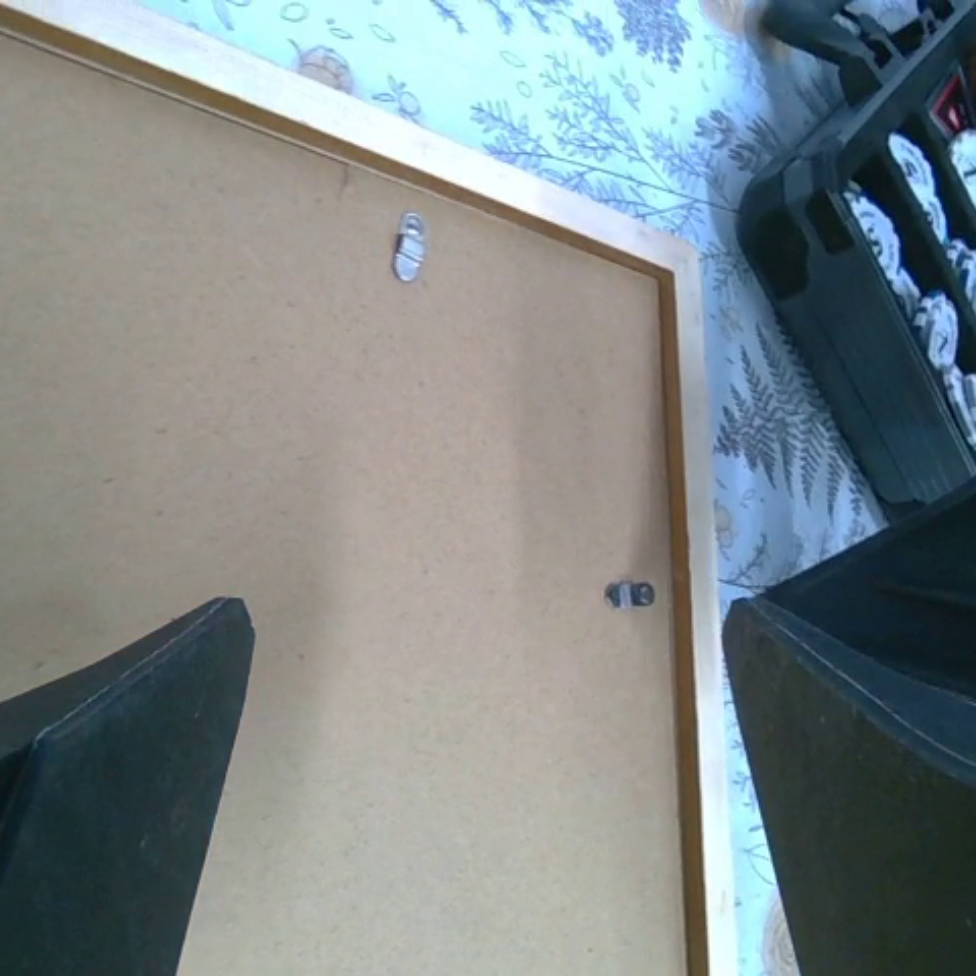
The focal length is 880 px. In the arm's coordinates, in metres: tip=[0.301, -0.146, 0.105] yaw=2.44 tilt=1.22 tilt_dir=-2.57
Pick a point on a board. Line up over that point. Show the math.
Board: pixel (59, 395)
Where the gripper would land: (268, 640)
Gap right in the image ~ -0.055 m
Gap up in the image ~ 0.052 m
Image right, in the arm's axes = (cos(yaw), sin(yaw)) = (cos(2.44), sin(2.44)) = (-0.764, 0.645)
Image up, in the arm's axes = (-sin(yaw), cos(yaw)) = (-0.645, -0.764)
Move = gap right * image right + gap up * image up = -0.055 * (-0.764, 0.645) + 0.052 * (-0.645, -0.764) = (0.008, -0.075) m
Target = tip + move = (0.301, -0.146) + (0.008, -0.075) = (0.309, -0.221) m
Distance to move = sqrt(0.008**2 + (-0.075)**2) = 0.075 m
Lined up to begin with (within 0.02 m)? 0.075 >= 0.02, so no
